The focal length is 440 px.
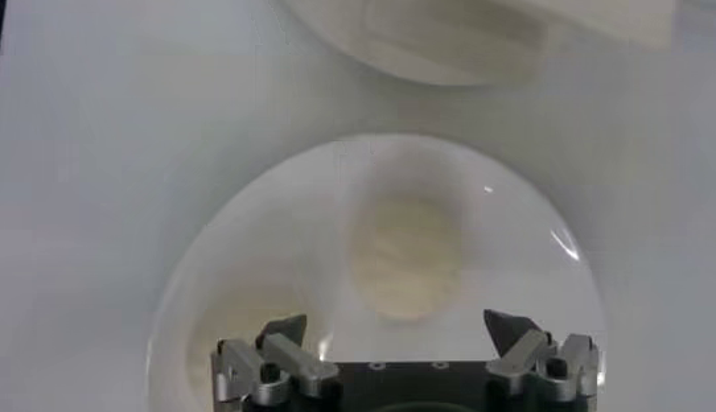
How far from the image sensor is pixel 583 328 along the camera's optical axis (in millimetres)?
312

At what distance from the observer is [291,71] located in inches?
11.84

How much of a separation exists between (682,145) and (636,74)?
0.074 m

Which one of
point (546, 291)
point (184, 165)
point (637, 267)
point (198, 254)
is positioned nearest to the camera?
point (198, 254)

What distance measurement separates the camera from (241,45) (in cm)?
29.5

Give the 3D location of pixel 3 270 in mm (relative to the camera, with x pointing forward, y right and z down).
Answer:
(261, -207, 38)

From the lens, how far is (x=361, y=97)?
1.014 feet

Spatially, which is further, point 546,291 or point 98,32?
point 546,291

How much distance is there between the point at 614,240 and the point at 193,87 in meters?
0.336

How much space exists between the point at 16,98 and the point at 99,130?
47mm

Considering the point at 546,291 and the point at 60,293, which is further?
the point at 546,291

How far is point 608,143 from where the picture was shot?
34.5 centimetres

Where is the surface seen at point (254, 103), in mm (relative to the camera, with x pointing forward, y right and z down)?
(295, -69, -68)

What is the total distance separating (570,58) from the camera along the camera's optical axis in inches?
13.49

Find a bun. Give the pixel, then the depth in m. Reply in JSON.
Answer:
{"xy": [406, 256], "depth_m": 0.305}

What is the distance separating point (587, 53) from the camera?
0.346 meters

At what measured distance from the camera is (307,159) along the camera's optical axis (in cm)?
27.1

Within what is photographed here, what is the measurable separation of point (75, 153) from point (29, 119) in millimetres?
32
